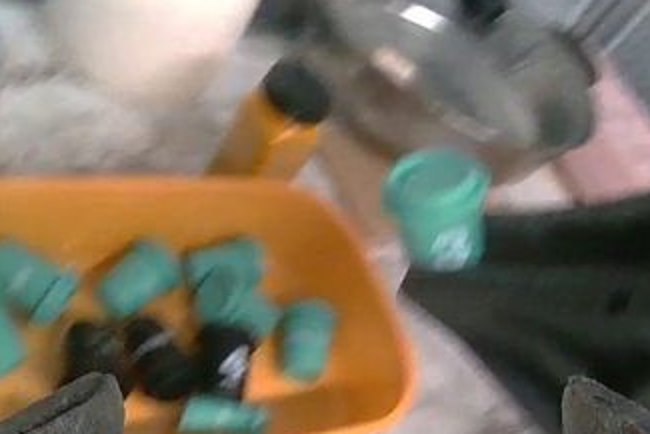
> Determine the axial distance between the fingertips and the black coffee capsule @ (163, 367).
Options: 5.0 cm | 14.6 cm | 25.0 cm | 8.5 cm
14.6 cm
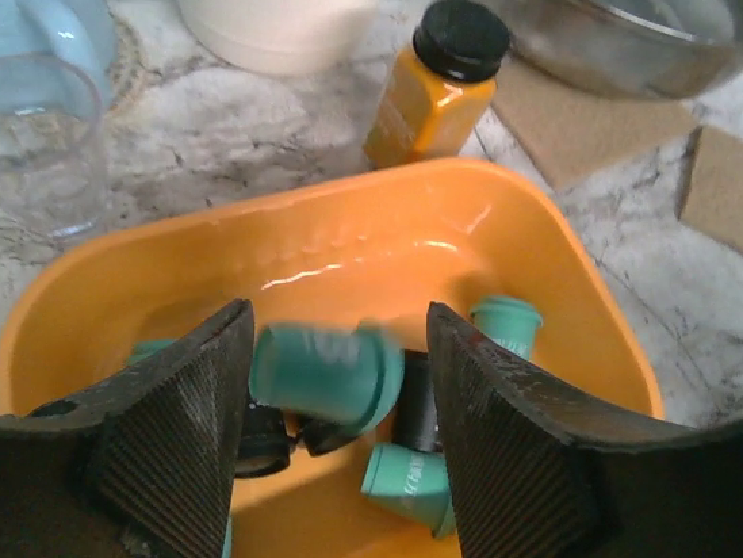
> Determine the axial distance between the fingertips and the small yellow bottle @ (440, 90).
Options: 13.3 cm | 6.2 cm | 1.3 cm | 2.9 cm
13.3 cm
